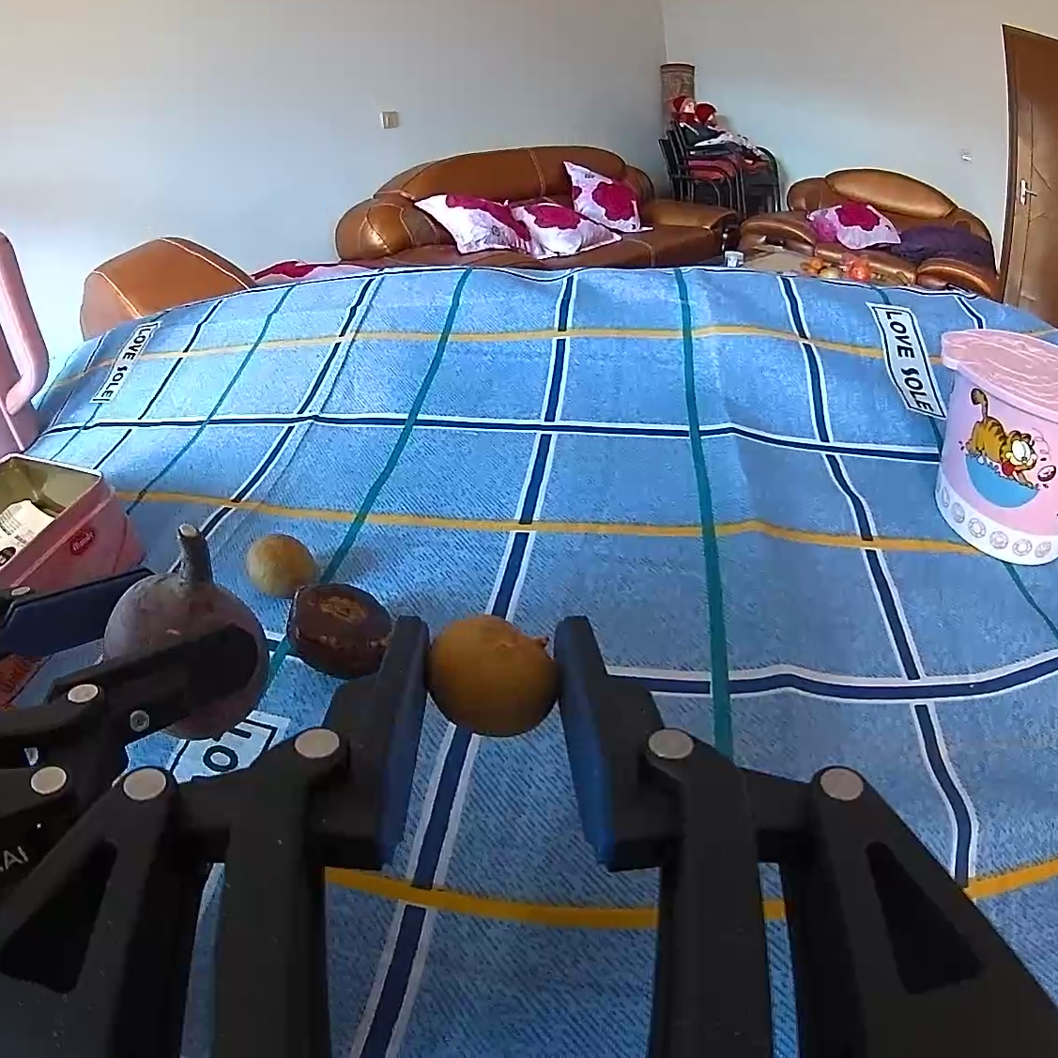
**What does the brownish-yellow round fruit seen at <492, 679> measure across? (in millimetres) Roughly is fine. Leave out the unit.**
26

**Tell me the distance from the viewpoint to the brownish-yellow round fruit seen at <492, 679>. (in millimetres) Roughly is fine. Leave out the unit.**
104

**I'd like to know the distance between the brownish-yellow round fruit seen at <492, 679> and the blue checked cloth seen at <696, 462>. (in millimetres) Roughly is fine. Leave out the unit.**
199

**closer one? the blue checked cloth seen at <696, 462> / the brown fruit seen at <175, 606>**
brown fruit

